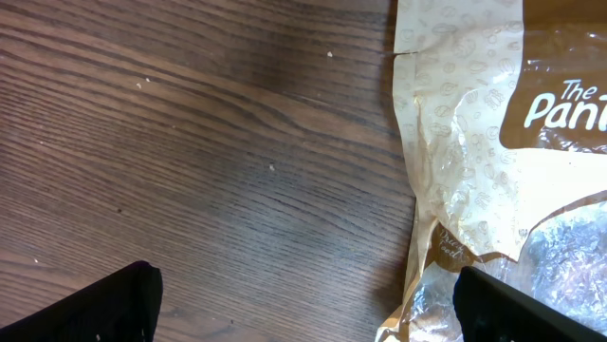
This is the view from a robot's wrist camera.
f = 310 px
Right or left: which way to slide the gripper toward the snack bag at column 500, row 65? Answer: Right
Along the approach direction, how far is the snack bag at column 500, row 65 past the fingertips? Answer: 4.5 centimeters
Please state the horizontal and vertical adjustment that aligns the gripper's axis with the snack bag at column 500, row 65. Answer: 7.1 centimeters to the right, then 5.8 centimeters up
